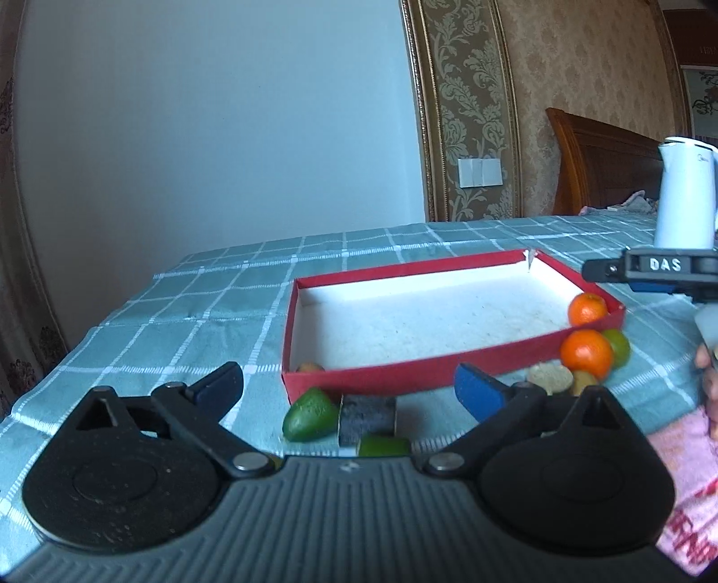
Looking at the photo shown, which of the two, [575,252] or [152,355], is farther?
[575,252]

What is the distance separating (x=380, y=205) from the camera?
0.957m

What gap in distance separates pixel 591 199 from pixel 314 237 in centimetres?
109.2

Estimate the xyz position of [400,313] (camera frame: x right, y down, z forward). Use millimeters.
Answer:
(53, 31, 348)

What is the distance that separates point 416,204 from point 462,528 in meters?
0.975

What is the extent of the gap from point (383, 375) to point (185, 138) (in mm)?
850

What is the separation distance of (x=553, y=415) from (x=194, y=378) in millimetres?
287

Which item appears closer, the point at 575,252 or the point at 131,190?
the point at 575,252

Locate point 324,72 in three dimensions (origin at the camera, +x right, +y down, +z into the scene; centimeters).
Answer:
(-6.9, -58.6, 79.3)

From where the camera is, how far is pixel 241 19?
682mm

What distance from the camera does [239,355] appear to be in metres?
0.312

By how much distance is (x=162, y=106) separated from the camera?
2.345 feet

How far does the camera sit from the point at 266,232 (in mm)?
904

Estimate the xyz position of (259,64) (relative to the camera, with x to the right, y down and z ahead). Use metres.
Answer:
(-0.245, -0.600, 0.746)

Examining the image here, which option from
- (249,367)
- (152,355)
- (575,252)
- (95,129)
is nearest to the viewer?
(249,367)

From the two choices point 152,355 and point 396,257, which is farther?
point 396,257

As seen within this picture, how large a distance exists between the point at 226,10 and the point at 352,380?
3.319ft

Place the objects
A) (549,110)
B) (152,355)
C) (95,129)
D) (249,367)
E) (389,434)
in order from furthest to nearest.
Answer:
(549,110) → (95,129) → (152,355) → (249,367) → (389,434)

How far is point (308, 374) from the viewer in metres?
0.215

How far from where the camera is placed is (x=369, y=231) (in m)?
0.713

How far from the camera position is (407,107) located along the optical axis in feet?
2.803

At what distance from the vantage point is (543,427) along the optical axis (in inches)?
3.34

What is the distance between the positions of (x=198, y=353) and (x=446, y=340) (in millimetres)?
247
